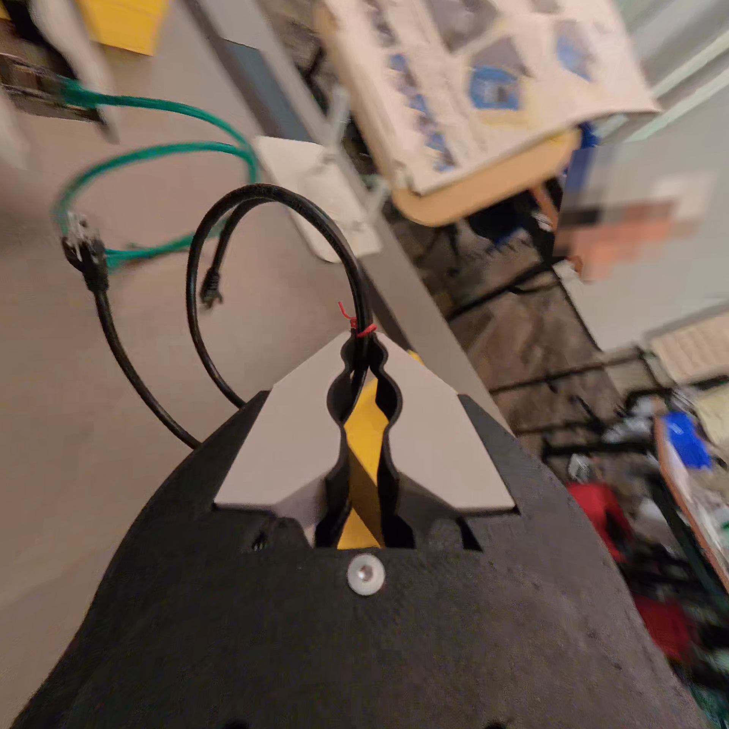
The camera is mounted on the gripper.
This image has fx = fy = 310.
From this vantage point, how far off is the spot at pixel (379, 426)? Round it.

0.46 metres

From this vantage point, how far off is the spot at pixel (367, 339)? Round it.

0.13 metres

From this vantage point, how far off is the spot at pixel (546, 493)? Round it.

0.07 metres

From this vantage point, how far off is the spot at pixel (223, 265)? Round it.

0.38 metres

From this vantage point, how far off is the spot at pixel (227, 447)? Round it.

0.08 metres

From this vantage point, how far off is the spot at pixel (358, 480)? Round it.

0.35 metres

